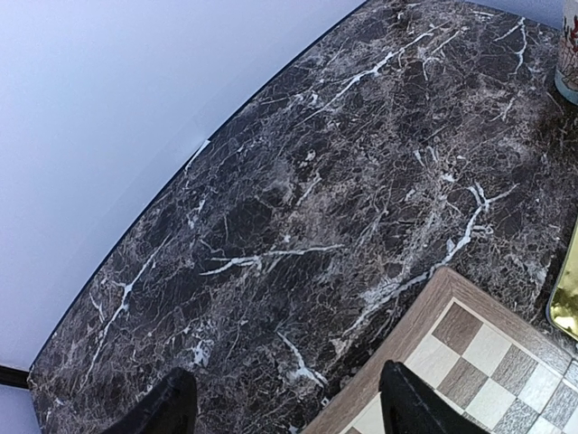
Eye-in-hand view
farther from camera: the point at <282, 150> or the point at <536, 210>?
point at <282, 150>
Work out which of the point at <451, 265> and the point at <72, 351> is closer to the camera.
point at <451, 265>
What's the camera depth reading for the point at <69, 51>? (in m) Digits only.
0.287
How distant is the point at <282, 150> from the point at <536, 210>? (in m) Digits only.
0.307
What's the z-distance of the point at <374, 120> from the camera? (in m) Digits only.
0.359
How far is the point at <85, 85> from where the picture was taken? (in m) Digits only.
0.326
